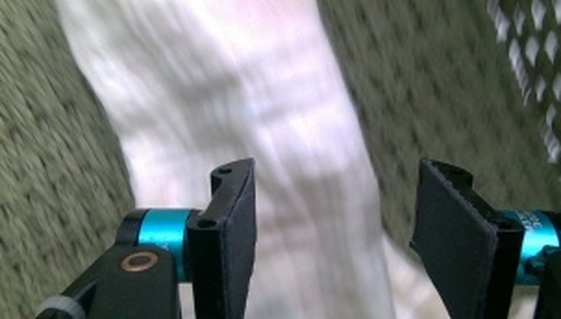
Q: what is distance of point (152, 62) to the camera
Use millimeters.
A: 132 mm
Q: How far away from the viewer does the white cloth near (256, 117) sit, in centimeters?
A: 13.5 cm
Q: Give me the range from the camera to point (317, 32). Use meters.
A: 0.139 m
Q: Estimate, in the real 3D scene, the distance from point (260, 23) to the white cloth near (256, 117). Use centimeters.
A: 3.0 cm
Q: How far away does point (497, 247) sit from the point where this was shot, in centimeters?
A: 6.9 cm
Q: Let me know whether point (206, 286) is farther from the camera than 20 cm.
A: no
